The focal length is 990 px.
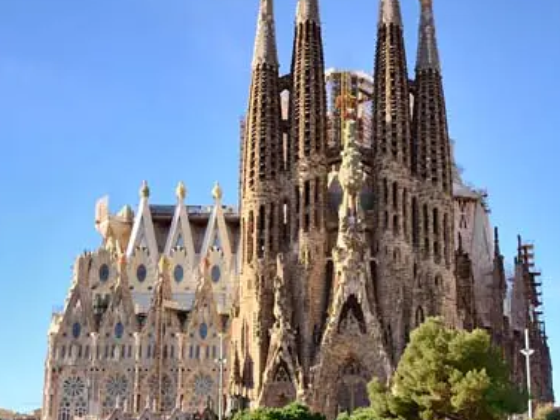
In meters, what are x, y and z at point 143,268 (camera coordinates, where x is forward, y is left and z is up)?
(70.54, 9.48, -4.10)

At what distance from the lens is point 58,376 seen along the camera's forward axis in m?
61.9

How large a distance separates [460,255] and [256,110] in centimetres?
1527

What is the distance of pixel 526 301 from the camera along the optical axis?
2711 inches

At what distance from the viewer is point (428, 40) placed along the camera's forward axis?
59486 millimetres

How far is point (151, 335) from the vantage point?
62716 millimetres

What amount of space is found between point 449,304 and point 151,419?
17111 mm

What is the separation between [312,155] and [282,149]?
104 inches

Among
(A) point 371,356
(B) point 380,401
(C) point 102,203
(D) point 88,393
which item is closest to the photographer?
(B) point 380,401

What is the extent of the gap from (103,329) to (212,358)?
6.93m

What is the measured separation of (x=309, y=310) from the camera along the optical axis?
52.1 metres

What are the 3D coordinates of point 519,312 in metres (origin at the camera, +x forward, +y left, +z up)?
(69.09, -16.84, -7.21)

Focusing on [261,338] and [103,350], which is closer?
[261,338]

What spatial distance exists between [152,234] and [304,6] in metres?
22.5

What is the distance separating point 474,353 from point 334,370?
1526 cm

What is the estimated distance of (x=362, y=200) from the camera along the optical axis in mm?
55931

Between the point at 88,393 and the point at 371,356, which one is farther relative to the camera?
the point at 88,393

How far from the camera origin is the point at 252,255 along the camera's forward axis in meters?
54.3

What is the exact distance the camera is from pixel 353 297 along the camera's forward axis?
5090cm

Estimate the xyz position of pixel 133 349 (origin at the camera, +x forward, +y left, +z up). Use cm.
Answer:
(6225, 898, -856)

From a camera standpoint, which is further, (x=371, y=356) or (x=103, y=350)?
(x=103, y=350)

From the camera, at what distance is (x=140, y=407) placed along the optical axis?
6038 cm

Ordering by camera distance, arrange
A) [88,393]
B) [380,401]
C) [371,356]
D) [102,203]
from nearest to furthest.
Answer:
[380,401] < [371,356] < [88,393] < [102,203]
